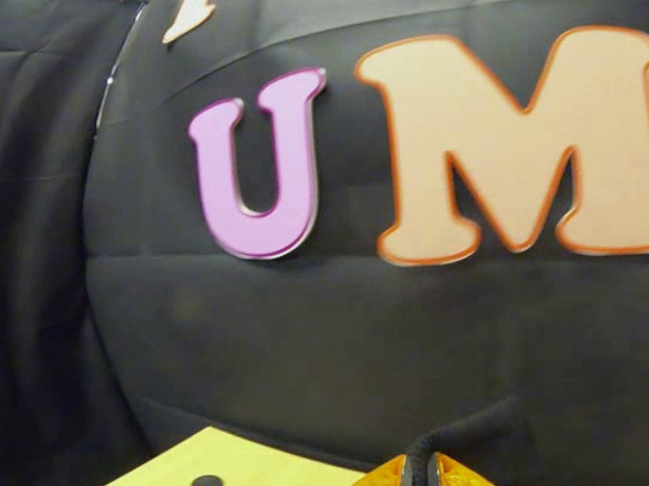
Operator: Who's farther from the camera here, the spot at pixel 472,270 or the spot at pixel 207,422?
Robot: I think the spot at pixel 207,422.
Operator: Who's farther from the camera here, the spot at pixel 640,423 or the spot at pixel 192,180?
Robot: I think the spot at pixel 192,180.
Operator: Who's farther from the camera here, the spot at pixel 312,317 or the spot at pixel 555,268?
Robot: I think the spot at pixel 312,317.
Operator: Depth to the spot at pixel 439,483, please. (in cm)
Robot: Close to 9.3 cm.
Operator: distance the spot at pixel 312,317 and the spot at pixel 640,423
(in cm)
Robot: Around 43.8 cm, point to point.
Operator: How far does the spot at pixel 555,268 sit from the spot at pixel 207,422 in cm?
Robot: My estimate is 64.3 cm.
